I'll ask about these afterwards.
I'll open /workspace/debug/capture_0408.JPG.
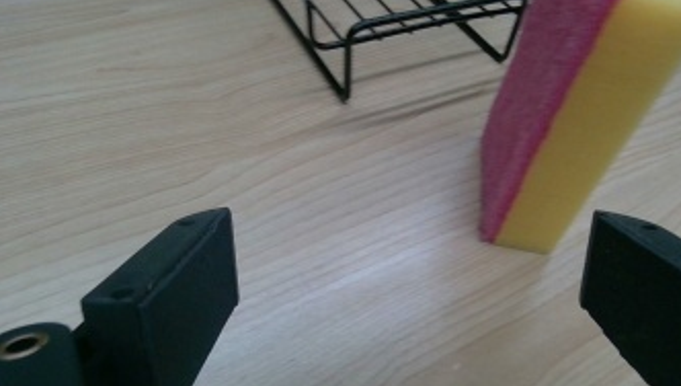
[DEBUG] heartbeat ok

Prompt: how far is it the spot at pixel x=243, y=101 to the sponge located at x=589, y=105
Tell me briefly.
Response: Best guess: 0.169m.

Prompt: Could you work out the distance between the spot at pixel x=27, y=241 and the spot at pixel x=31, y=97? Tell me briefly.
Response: Estimated: 0.091m.

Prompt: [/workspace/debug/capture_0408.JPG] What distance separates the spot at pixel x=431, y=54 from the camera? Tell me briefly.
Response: Depth: 0.274m.

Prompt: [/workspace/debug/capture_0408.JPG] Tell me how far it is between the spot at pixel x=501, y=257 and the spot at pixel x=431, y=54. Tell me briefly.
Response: It comes to 0.146m.

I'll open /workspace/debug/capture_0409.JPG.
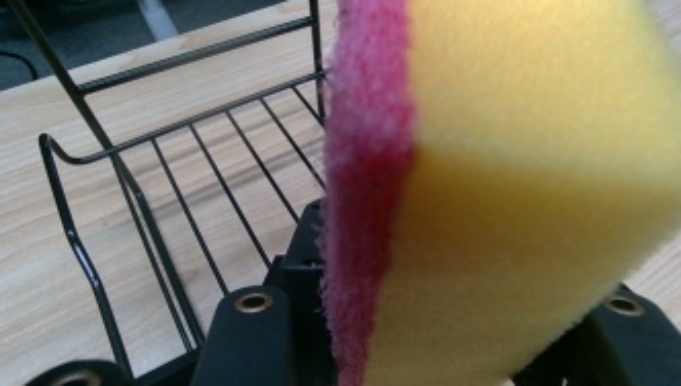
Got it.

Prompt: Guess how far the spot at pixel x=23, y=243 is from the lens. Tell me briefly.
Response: 0.212m or so.

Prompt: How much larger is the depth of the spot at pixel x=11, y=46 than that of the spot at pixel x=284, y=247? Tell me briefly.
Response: Approximately 1.143m.

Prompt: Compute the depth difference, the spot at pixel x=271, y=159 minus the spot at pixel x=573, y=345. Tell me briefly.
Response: 0.172m.

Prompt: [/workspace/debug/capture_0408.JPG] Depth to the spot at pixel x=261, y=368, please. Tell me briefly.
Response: I'd say 0.151m.

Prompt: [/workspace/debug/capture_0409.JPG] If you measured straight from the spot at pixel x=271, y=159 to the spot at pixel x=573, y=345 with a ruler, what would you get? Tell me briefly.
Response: Somewhere around 0.193m.

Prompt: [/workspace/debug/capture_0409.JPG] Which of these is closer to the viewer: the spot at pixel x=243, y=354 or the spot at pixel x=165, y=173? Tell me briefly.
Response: The spot at pixel x=243, y=354 is closest.

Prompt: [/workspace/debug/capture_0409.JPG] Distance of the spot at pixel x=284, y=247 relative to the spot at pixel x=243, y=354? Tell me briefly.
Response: It's about 0.148m.

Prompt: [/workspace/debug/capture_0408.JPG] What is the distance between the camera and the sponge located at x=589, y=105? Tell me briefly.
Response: Its depth is about 0.126m.

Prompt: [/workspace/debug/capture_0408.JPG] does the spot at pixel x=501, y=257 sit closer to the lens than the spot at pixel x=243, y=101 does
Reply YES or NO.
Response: YES

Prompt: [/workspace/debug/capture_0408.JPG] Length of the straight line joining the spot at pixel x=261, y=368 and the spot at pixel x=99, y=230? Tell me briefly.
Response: About 0.090m, straight-line.

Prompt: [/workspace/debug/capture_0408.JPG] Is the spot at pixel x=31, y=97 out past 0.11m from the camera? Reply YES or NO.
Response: YES

